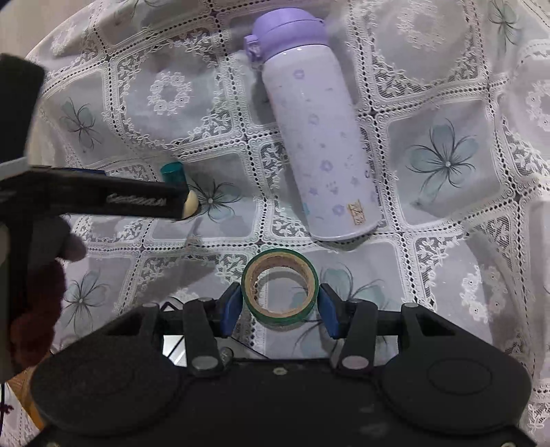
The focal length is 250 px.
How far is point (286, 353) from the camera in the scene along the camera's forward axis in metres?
0.157

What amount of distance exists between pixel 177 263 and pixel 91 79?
0.722 feet

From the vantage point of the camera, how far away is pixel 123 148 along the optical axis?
0.766 ft

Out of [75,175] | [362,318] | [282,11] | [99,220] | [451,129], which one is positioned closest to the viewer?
[362,318]

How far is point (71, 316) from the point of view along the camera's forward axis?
18.7cm

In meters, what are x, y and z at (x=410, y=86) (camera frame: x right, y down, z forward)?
(0.104, -0.114, 0.167)

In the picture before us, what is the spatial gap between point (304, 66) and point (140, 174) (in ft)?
0.712

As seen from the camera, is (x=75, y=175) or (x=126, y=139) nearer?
(x=75, y=175)

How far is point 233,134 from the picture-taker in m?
0.222

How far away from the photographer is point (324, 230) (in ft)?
0.656

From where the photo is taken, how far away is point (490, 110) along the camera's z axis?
0.503ft

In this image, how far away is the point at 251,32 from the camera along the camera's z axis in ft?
0.579

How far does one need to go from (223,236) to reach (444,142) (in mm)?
223

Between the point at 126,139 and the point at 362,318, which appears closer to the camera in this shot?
the point at 362,318

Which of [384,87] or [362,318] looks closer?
[362,318]

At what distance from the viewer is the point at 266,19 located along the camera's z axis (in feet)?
0.497

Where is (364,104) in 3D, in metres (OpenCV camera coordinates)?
(0.065, -0.098, 0.183)

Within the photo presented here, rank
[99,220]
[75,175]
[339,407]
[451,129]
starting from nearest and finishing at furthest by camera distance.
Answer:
1. [339,407]
2. [75,175]
3. [451,129]
4. [99,220]

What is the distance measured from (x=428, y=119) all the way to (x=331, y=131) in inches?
3.73

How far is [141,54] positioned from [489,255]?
0.352m

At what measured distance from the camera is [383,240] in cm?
20.4

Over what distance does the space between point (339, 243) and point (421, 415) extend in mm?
180

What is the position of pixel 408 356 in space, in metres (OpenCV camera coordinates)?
(0.032, 0.033, 0.054)
